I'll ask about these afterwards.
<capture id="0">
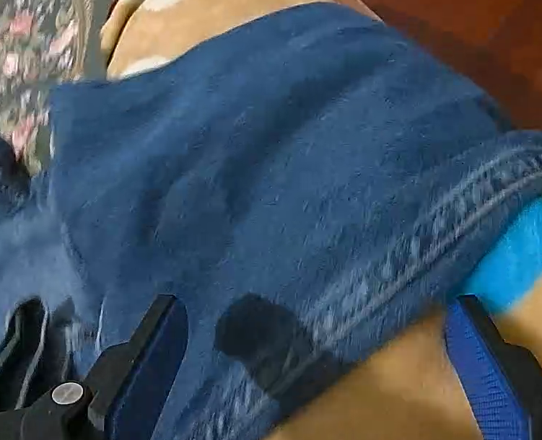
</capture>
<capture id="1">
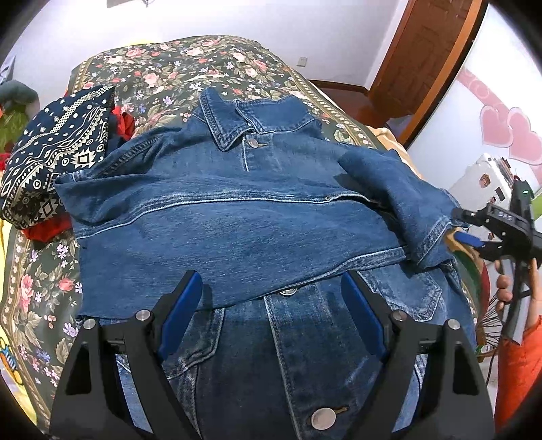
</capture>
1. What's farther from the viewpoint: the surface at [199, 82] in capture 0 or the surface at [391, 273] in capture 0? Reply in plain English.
The farther one is the surface at [199, 82] in capture 0.
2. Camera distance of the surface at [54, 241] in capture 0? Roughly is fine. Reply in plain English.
Looks like 262 mm.
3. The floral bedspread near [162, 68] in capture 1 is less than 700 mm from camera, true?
Yes.
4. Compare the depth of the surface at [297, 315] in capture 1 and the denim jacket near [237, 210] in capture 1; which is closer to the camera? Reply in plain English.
Looks like the surface at [297, 315] in capture 1.
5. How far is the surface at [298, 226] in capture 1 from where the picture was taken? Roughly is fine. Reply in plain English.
Around 168 mm.
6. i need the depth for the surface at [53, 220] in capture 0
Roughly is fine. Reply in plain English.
Looks like 265 mm.
